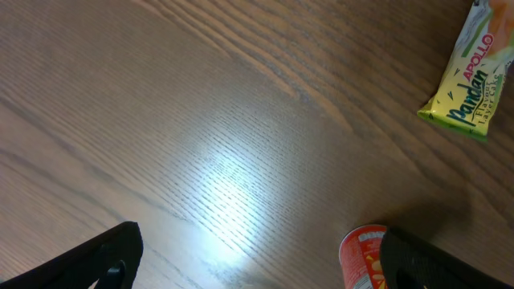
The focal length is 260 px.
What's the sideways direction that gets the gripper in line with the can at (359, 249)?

Right

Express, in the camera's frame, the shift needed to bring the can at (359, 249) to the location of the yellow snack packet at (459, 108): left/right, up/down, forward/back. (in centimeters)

7.0 cm to the right / 12.2 cm up / 2.6 cm back

